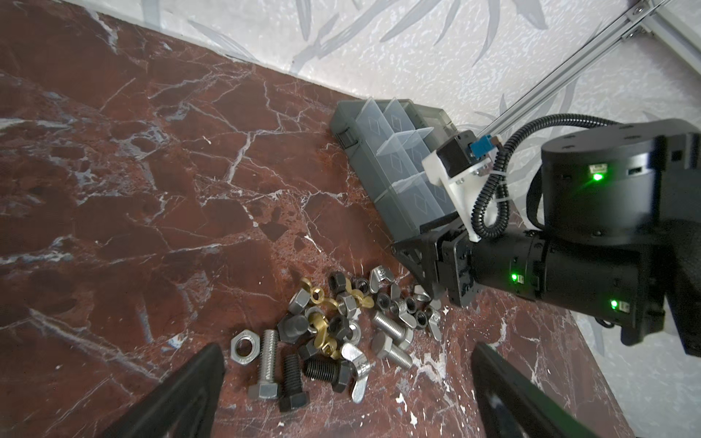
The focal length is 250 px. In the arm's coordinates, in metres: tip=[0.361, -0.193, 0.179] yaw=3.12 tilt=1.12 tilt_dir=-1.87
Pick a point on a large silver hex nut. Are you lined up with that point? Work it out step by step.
Large silver hex nut: at (246, 335)
Going straight down, the gripper lands at: (257, 374)
Offset right in the image ~ -0.015 m
Offset up in the image ~ 0.028 m
Image right, in the arm's axes = (cos(yaw), sin(yaw)) = (cos(3.12), sin(3.12)) = (-1.000, 0.022)
Image up, in the arm's axes = (-sin(yaw), cos(yaw)) = (-0.022, -1.000)
Move = offset right * image right + offset up * image up = -0.015 * (-1.000, 0.022) + 0.028 * (-0.022, -1.000) = (0.014, -0.028) m
Target = tip + move = (0.361, -0.193) + (0.014, -0.028) = (0.375, -0.221) m
Length of the move = sqrt(0.014**2 + (-0.028)**2) = 0.031 m
Lined up (within 0.02 m)? 0.031 >= 0.02, so no
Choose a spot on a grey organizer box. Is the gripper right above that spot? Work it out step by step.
Grey organizer box: at (388, 134)
Going straight down, the gripper lands at: (257, 374)
Offset right in the image ~ 0.119 m
Offset up in the image ~ 0.288 m
Image right, in the arm's axes = (cos(yaw), sin(yaw)) = (cos(3.12), sin(3.12)) = (-1.000, 0.022)
Image up, in the arm's axes = (-sin(yaw), cos(yaw)) = (-0.022, -1.000)
Move = offset right * image right + offset up * image up = 0.119 * (-1.000, 0.022) + 0.288 * (-0.022, -1.000) = (-0.125, -0.285) m
Target = tip + move = (0.361, -0.193) + (-0.125, -0.285) = (0.236, -0.478) m
Length of the move = sqrt((-0.125)**2 + (-0.285)**2) = 0.311 m
Lined up (within 0.02 m)? 0.311 >= 0.02, so no
